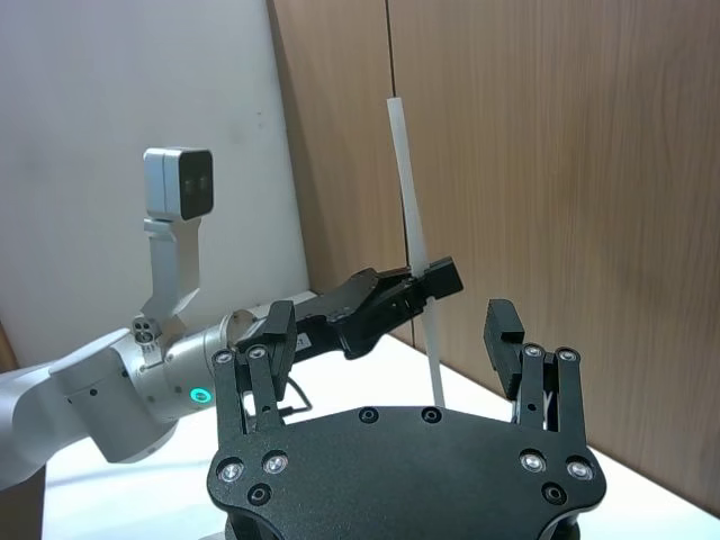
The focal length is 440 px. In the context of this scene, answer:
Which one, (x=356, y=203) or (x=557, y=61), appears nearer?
(x=557, y=61)

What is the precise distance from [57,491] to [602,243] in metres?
0.629

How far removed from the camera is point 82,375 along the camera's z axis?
0.966 ft

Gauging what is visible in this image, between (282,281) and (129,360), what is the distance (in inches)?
26.69

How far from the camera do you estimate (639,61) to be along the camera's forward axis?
0.332 metres

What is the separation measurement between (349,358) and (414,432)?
5.37 inches

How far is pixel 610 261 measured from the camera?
0.391m

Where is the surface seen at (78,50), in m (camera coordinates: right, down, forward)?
(-0.445, -0.345, 0.686)

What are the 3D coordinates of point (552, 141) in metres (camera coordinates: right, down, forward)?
(0.177, -0.120, 0.408)

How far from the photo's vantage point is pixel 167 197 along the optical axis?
256 millimetres

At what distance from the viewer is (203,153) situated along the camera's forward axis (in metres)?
0.281

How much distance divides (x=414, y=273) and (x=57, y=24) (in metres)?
0.733

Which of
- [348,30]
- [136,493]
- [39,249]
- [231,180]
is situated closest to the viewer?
[136,493]

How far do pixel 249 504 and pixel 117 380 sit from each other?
0.810 feet

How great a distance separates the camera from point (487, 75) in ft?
1.469

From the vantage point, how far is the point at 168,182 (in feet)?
0.832

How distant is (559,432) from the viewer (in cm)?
12.6

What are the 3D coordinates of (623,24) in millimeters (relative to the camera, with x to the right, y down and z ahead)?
(199, -187, 333)

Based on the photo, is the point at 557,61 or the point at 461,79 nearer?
the point at 557,61

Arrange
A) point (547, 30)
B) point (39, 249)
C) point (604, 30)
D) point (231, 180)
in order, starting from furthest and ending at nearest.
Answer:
point (231, 180) > point (39, 249) > point (547, 30) > point (604, 30)

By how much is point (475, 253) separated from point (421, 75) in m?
0.223

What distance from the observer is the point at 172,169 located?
9.89 inches

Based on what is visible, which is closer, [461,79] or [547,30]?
[547,30]
